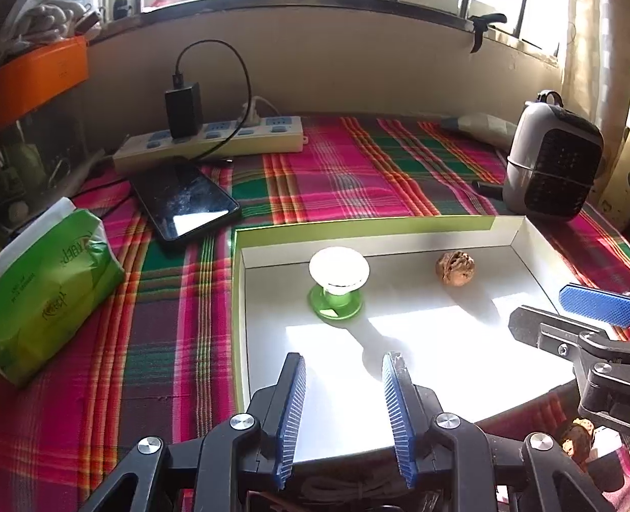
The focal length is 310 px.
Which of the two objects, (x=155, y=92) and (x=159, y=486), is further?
(x=155, y=92)

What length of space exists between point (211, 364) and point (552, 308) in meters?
0.258

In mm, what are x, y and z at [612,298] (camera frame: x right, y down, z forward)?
(168, 20, 116)

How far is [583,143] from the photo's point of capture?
0.734ft

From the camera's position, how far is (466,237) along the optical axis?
23.9cm

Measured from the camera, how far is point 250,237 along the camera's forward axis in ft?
0.682

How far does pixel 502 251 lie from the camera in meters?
0.249

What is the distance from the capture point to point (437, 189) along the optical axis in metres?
0.325

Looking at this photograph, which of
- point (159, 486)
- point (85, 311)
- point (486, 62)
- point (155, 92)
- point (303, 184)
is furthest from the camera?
point (486, 62)

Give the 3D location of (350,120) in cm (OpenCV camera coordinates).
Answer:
(5.4, -22.3, 48.1)

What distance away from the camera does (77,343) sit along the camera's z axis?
0.564 ft

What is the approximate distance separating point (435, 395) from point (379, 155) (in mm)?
350

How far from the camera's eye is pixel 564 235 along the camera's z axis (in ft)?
0.925

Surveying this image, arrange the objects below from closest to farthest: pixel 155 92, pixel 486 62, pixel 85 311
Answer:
pixel 85 311, pixel 155 92, pixel 486 62

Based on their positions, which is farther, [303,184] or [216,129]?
[216,129]

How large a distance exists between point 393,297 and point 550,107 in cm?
25.5

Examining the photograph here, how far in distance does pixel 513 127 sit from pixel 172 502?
1.910ft

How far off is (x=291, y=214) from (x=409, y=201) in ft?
0.395

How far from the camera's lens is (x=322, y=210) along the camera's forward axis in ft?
0.919

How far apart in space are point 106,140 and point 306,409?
540mm

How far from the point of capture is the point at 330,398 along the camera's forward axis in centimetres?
15.6

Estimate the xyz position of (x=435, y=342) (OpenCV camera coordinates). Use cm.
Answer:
(7.5, 5.4, 18.2)

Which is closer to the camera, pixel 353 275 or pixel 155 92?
pixel 353 275
